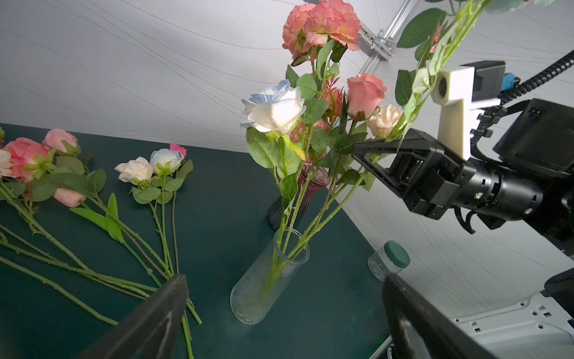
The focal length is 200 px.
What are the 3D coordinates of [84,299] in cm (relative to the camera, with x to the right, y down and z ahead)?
(-31.5, 18.6, 31.7)

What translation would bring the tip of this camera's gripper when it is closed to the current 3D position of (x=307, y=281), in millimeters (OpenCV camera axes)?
(64, 218, 443)

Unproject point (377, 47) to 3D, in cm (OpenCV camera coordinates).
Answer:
(36.2, -45.9, 77.5)

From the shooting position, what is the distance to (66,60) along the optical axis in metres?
0.46

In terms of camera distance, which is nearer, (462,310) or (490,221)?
(490,221)

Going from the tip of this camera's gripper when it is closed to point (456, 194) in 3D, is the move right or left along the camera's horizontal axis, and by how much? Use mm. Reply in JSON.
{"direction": "right", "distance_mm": 181}

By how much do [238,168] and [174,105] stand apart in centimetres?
27.7

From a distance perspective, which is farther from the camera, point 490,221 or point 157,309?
point 490,221

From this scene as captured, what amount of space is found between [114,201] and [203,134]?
1.180 ft

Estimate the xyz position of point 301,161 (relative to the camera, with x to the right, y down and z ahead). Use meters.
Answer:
(0.023, -0.015, 0.264)

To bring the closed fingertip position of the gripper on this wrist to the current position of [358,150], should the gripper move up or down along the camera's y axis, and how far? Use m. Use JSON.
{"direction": "up", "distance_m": 0.079}

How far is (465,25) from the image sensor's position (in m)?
0.19

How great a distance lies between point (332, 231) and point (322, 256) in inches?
5.45

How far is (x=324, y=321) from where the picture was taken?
48.0 cm

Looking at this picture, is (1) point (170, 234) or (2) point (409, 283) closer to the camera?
(1) point (170, 234)

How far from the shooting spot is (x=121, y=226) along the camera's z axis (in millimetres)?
412

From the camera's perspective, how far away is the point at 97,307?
317mm

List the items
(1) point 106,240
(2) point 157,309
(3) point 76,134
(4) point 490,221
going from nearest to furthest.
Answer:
(2) point 157,309 < (4) point 490,221 < (1) point 106,240 < (3) point 76,134

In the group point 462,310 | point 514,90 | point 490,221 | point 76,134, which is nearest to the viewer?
point 514,90

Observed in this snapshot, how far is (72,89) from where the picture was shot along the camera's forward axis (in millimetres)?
491

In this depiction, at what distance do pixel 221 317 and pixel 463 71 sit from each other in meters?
0.50

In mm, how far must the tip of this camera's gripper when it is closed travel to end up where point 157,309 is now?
52

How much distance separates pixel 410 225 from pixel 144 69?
0.96 m

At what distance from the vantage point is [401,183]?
24.4 cm

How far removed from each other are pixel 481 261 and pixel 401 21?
0.81 metres

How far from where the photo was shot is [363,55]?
81.7 cm

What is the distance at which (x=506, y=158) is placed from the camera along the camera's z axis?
9.36 inches
